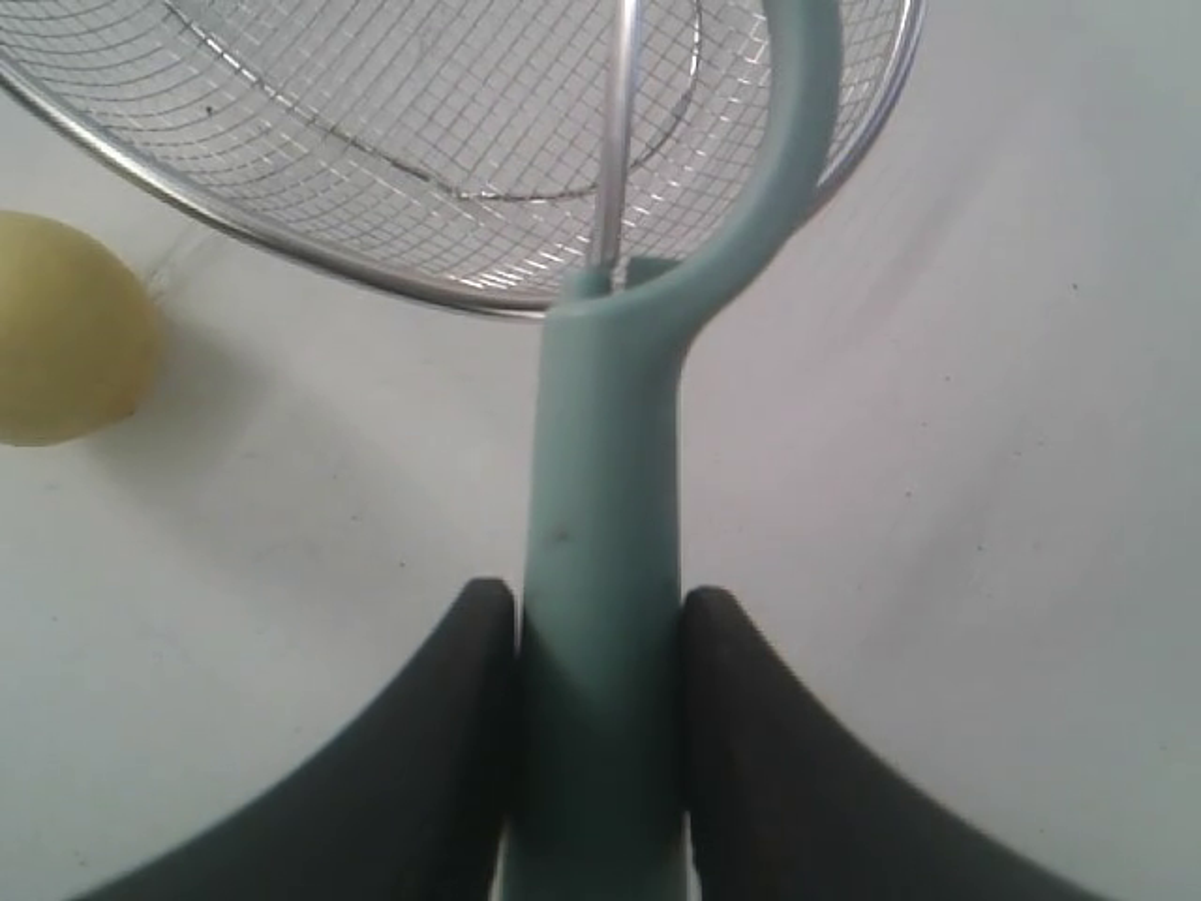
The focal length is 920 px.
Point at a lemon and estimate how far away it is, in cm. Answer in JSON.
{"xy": [81, 336], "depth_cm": 22.2}
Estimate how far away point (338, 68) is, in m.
0.28
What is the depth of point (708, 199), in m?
0.28
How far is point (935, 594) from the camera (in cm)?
27.7
